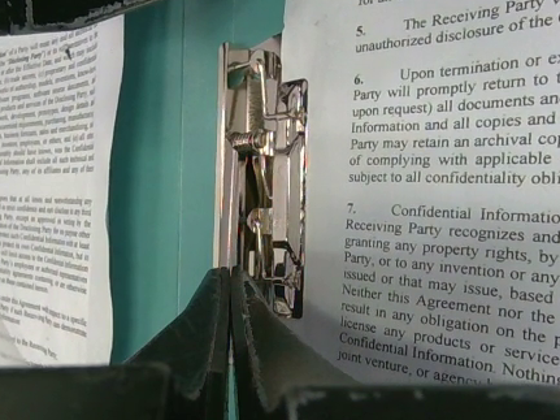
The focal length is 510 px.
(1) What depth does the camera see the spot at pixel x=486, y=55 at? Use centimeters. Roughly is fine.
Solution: 12
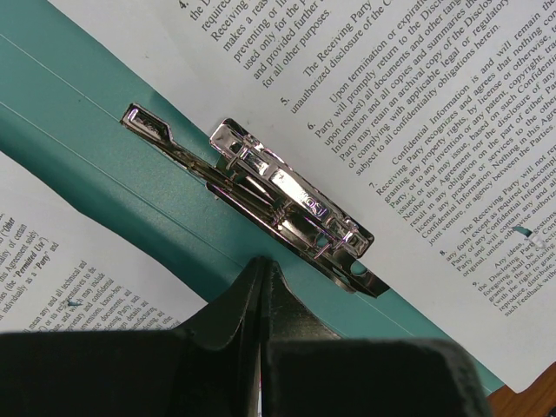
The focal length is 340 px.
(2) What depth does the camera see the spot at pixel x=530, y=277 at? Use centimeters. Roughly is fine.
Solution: 16
